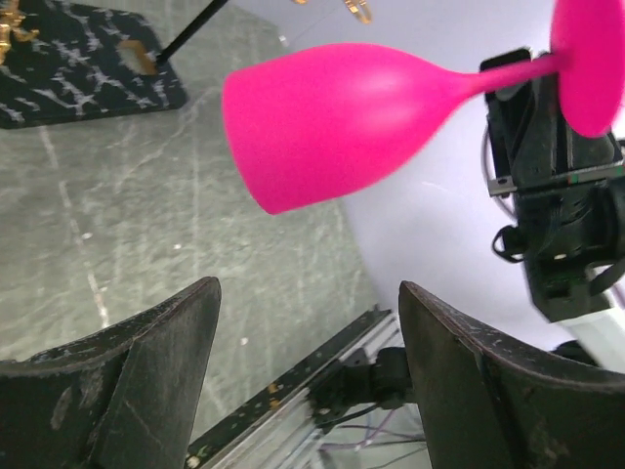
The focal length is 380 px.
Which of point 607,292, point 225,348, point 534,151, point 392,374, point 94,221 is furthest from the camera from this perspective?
point 392,374

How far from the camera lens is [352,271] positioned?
2.747 ft

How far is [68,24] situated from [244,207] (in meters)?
0.322

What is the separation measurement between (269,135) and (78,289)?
1.029 feet

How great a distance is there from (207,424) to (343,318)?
36.2cm

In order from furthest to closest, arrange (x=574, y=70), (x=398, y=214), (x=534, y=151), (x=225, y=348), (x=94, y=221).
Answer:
(x=398, y=214)
(x=225, y=348)
(x=94, y=221)
(x=534, y=151)
(x=574, y=70)

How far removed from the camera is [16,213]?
359 mm

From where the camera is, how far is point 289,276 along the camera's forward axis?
65.9 cm

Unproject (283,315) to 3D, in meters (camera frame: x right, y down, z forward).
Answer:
(-0.045, 0.126, 0.617)

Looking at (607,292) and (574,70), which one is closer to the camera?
(574,70)

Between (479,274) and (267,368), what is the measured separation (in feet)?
1.664

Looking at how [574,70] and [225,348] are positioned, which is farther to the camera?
[225,348]

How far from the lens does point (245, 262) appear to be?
0.584m

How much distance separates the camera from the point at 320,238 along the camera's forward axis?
0.779 m

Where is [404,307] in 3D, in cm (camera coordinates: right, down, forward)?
(3.3, 2.5, 13.4)

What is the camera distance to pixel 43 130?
0.403 meters

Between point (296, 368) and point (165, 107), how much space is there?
438mm

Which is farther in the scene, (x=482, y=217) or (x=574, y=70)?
(x=482, y=217)

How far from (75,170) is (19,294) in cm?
14.7

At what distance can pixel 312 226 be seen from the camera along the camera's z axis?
770 mm

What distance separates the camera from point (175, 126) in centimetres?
55.6

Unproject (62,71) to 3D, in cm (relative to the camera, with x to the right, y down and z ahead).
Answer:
(-27.7, -18.4, 42.0)

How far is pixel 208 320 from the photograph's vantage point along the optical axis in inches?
5.28
